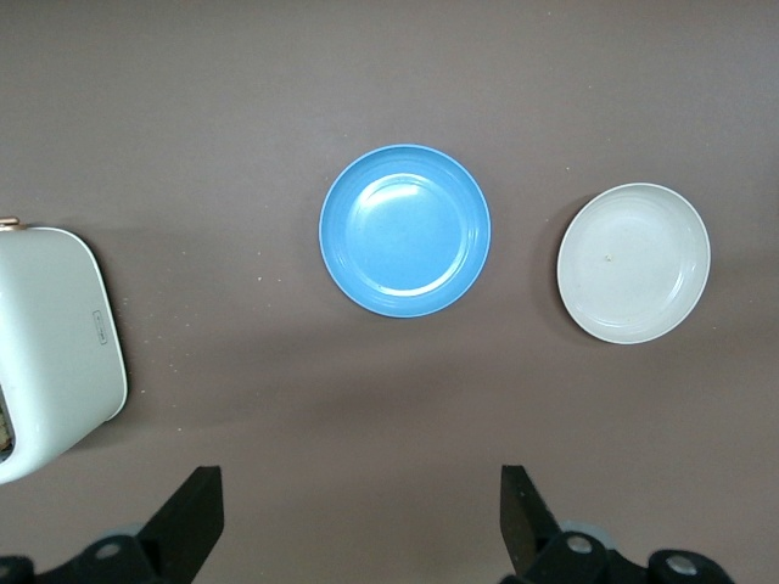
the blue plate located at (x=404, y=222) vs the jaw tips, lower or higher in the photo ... higher
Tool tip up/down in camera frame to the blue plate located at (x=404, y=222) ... up
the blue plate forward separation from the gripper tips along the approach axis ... 404 mm
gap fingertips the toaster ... 403 mm
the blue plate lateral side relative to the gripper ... right
